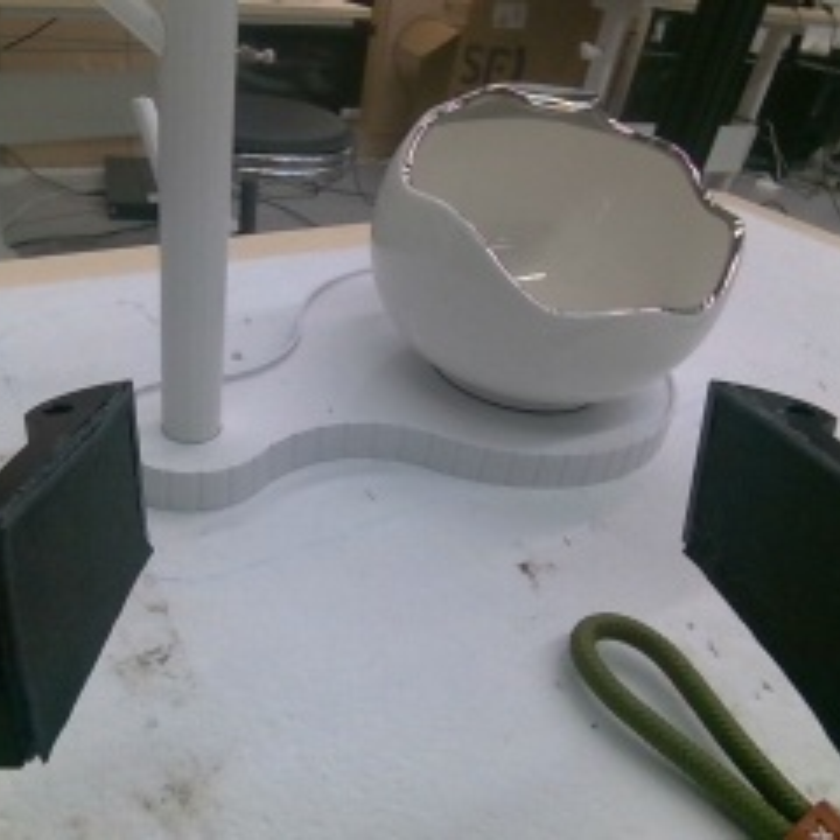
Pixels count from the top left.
Tell me how wide the bowl near x=558, y=239 is. Tell me briefly. That'd be about 125 millimetres.
At what distance from the camera does the bowl near x=558, y=239 appear? Tell me briefly. 341 millimetres or so.
